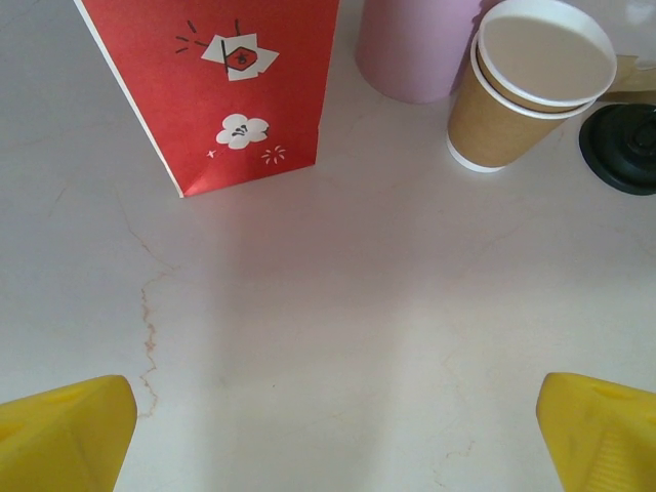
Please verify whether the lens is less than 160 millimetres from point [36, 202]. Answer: No
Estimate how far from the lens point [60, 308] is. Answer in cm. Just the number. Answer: 27.7
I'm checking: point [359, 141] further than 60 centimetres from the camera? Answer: No
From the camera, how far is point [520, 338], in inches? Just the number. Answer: 11.5
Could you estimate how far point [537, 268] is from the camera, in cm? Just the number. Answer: 31.3
